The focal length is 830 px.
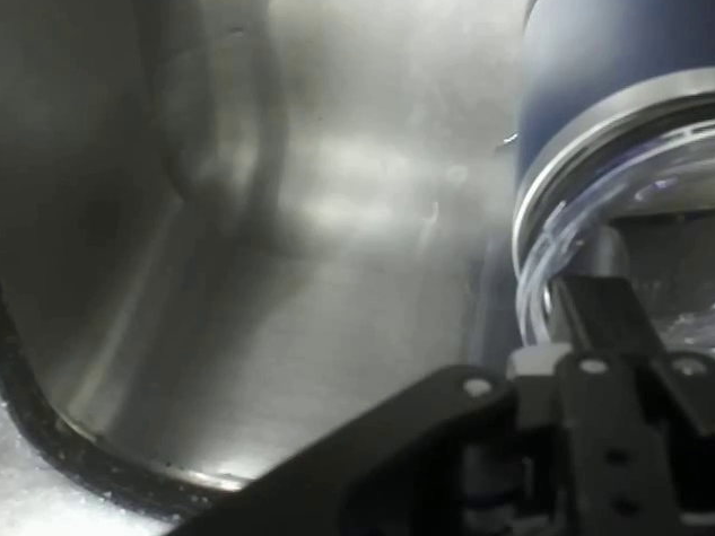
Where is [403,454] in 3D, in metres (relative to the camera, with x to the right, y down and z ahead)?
(0.006, 0.023, 0.105)

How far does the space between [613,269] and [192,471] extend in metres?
0.134

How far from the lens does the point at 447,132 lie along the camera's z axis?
0.293 meters

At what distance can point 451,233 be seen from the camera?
31.1cm

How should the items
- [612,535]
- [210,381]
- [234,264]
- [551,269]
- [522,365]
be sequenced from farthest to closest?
[234,264], [210,381], [551,269], [522,365], [612,535]

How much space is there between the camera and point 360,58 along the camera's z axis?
0.277 meters

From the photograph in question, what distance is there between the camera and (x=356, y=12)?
265 mm

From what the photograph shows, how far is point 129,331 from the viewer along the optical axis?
0.805ft

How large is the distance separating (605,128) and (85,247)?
0.459 feet

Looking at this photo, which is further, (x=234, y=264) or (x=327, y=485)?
(x=234, y=264)

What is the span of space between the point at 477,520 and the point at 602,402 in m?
0.028

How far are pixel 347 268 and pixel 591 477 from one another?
0.710ft

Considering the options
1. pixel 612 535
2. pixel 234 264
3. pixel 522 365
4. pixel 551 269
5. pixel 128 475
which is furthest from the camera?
pixel 234 264

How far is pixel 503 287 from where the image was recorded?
0.306m

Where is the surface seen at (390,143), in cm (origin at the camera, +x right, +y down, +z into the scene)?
(1.2, -4.5, 29.7)

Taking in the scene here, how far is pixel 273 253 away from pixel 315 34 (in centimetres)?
7.8

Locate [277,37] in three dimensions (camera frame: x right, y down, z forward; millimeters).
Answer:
(-26, -76, 273)

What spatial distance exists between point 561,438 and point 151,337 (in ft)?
0.564

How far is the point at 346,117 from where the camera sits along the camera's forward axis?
0.957 ft

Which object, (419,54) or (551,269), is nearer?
(551,269)

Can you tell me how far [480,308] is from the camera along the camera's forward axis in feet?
0.983

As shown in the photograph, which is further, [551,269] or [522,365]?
[551,269]

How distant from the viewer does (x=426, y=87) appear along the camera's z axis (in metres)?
0.281
